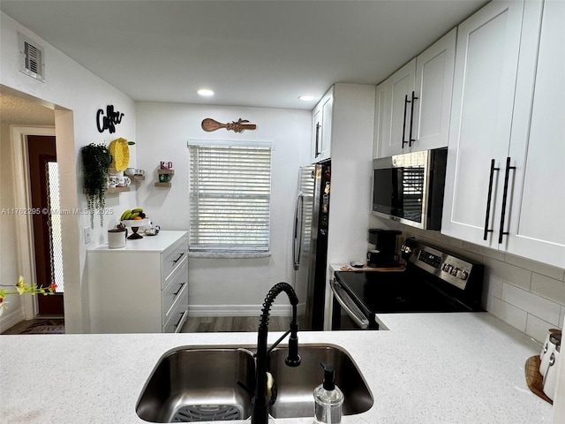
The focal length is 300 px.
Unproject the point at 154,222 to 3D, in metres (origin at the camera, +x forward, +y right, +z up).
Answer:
(3.33, -1.43, -0.11)

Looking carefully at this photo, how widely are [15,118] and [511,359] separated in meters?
4.01

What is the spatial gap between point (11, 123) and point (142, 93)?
4.56 feet

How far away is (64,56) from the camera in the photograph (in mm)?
1948

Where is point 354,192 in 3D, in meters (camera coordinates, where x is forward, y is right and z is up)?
(2.48, 0.60, 0.17)

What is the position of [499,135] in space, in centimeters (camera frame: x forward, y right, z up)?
(116, 85, 30)

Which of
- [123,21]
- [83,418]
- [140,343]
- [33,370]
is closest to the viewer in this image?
[83,418]

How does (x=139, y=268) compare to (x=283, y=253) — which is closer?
(x=139, y=268)

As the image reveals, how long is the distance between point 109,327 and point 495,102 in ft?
9.37

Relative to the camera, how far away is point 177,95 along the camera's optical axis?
9.62ft

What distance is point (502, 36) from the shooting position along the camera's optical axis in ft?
3.84

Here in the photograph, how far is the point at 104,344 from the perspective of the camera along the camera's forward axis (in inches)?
47.1

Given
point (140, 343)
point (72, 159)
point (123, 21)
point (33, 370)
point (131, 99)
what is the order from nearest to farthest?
point (33, 370)
point (140, 343)
point (123, 21)
point (72, 159)
point (131, 99)

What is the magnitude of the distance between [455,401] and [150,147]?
10.9ft

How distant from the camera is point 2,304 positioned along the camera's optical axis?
82 centimetres

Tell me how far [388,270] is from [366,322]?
849mm

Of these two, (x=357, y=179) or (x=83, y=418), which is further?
(x=357, y=179)

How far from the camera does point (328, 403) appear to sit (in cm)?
78

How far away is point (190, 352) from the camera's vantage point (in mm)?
1199

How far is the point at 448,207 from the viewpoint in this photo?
1.49 metres

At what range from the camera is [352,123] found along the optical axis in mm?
2414

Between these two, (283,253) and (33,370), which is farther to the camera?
(283,253)

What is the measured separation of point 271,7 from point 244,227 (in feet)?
7.82
